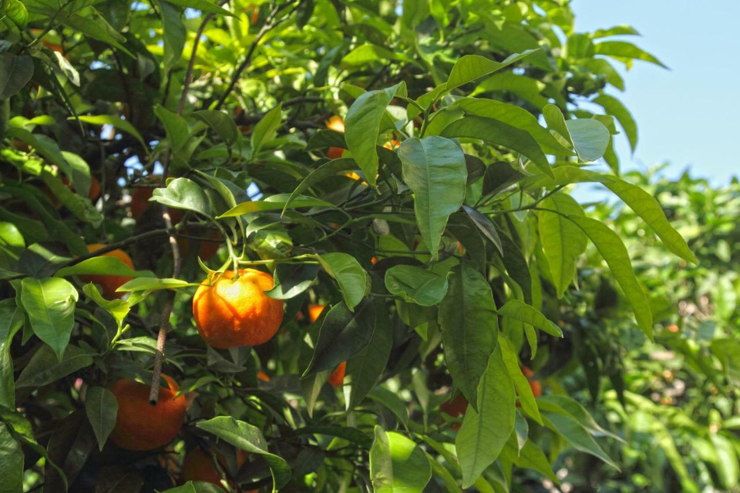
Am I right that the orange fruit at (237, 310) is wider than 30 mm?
Yep.
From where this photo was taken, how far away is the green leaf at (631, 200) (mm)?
About 852 mm.
